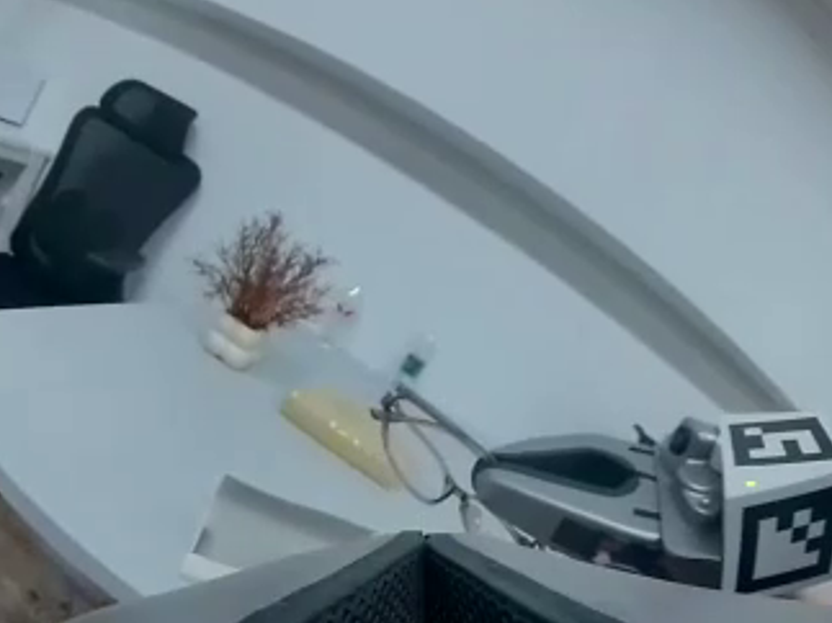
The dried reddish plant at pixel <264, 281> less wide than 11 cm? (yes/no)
no
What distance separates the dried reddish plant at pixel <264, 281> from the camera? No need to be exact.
24 in
